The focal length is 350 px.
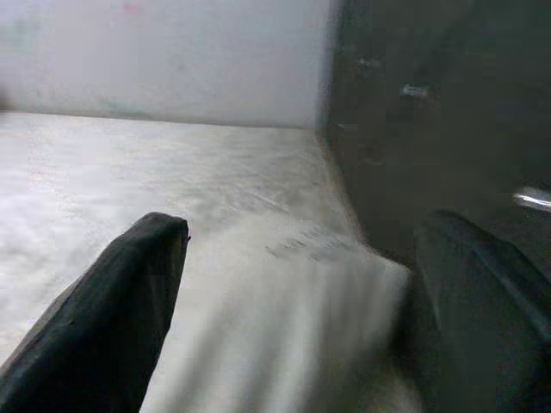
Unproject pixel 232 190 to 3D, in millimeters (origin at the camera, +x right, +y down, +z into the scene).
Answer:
(-116, -32, 922)

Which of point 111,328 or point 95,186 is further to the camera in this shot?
point 95,186

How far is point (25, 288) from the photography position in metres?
0.595

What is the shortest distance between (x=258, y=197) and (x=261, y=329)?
1.861 ft

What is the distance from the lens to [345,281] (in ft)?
1.439

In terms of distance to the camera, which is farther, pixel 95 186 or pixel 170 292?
pixel 95 186

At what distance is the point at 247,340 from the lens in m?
0.340

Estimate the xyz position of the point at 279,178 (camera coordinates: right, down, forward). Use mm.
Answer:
(8, -68, 995)

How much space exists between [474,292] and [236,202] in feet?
2.660

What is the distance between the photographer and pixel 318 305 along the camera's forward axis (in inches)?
15.45

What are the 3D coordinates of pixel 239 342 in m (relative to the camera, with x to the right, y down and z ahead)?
(-0.035, 0.133, 0.335)

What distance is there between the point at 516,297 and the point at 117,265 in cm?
7.5

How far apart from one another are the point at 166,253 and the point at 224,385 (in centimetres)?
26.0

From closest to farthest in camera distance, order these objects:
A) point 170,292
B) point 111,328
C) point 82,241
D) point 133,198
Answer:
point 111,328 → point 170,292 → point 82,241 → point 133,198

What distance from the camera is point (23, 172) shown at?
3.091ft

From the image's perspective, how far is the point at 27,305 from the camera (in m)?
0.564

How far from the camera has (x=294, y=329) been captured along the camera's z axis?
1.182 ft

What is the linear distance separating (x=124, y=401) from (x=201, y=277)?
36.1 cm

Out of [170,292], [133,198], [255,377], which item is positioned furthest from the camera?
[133,198]

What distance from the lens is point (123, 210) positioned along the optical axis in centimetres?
81.6

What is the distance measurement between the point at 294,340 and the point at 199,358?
0.094 metres

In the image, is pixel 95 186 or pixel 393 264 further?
pixel 95 186

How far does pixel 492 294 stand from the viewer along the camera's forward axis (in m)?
0.069
